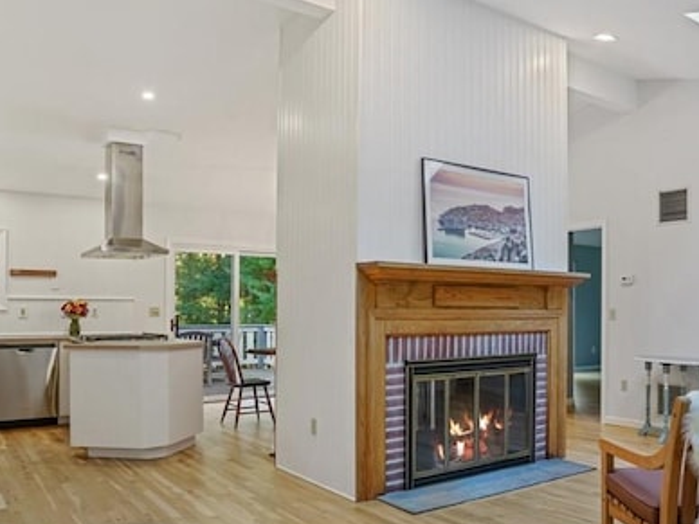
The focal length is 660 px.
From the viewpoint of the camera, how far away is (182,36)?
471cm

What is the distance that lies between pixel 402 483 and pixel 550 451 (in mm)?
1384

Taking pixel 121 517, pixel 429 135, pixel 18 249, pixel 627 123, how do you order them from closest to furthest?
pixel 121 517, pixel 429 135, pixel 627 123, pixel 18 249

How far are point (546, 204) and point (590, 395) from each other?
14.6 feet

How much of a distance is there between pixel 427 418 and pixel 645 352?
304 centimetres

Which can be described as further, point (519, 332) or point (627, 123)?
point (627, 123)

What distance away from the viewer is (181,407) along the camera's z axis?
17.4 ft

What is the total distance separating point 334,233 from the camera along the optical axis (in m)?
4.14

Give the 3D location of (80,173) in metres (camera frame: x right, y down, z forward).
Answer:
(-2.97, -0.96, 7.85)

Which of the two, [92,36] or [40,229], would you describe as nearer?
[92,36]

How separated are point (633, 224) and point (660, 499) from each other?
4636 mm

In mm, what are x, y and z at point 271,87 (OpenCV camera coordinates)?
(-612, -1401, 5581)

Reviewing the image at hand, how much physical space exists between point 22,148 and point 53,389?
2407 millimetres

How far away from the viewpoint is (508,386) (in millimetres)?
4535

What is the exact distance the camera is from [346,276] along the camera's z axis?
3.99 metres

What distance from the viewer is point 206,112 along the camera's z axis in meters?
6.14

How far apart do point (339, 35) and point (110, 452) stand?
11.4 ft

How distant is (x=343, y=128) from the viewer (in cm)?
411

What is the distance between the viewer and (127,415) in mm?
5076

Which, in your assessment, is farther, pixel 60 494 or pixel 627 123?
pixel 627 123

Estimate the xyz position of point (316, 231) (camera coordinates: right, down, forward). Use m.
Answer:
(-0.20, -0.19, 4.32)

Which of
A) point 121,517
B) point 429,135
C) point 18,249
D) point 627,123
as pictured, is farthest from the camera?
point 18,249

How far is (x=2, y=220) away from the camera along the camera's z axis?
820 cm
